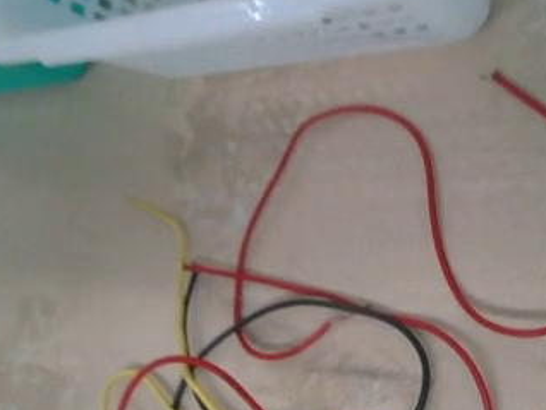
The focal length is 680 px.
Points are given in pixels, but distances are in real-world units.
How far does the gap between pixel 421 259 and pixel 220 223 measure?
0.11 meters

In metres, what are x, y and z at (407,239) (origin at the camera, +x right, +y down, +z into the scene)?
(0.060, 0.015, 0.297)

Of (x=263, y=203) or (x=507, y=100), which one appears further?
(x=263, y=203)

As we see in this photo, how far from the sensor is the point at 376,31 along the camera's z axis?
287 mm

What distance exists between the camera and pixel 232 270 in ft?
1.13

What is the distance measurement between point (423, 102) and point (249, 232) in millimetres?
107

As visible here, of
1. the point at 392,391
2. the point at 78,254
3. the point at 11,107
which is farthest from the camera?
the point at 11,107

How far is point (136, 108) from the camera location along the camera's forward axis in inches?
16.50

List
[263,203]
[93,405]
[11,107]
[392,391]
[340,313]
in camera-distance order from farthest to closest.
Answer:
[11,107]
[93,405]
[263,203]
[340,313]
[392,391]

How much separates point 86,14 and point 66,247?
0.14 meters

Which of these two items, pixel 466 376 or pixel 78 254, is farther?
pixel 78 254

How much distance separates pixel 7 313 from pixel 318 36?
0.27m

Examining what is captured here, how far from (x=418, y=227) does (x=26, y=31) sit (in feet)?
0.69

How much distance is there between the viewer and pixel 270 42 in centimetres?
31.0

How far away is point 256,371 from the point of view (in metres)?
0.32

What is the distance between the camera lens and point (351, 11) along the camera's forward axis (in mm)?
226

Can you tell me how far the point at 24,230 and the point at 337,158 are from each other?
0.731 feet

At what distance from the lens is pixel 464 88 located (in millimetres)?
302

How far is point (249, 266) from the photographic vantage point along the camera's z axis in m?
0.34

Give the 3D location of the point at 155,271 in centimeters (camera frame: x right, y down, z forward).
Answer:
(-6.3, 3.6, 37.3)

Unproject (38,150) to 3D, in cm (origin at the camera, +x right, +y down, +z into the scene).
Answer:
(-15.3, -3.6, 45.9)

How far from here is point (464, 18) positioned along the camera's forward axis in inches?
10.78

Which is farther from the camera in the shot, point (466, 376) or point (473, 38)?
point (473, 38)
